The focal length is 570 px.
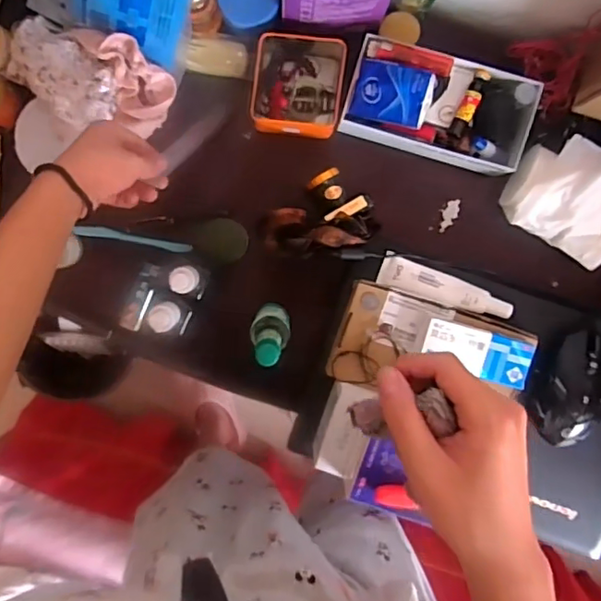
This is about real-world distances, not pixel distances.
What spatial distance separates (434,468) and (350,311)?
1.007ft

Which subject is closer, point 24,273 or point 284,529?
point 24,273

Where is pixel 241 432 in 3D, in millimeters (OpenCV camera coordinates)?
(-145, 316, 1394)

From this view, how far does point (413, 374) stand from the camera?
0.352 meters

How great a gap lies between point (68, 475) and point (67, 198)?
32.40 inches

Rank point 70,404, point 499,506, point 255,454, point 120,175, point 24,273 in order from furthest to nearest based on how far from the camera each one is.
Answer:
1. point 255,454
2. point 70,404
3. point 120,175
4. point 24,273
5. point 499,506

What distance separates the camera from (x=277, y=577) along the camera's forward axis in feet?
1.681

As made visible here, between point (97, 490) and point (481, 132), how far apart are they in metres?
0.907

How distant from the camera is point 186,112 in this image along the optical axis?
64.0cm

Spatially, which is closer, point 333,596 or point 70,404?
point 333,596

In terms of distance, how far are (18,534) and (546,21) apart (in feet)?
3.477

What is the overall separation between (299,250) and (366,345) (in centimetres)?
12.5

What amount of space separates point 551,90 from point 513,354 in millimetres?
283

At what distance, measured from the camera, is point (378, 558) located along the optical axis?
0.613 m

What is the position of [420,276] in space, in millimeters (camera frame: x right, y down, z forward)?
(129, -27, 629)

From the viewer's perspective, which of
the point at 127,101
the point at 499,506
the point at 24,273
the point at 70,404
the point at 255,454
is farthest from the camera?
the point at 255,454

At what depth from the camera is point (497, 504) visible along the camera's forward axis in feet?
1.055

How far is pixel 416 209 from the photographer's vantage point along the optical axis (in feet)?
2.161

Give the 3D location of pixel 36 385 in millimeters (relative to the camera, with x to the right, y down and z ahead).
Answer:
(-559, 178, 1189)

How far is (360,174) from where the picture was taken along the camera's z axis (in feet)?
2.147

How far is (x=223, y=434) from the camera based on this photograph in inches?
50.61

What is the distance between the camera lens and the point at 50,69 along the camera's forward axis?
566mm
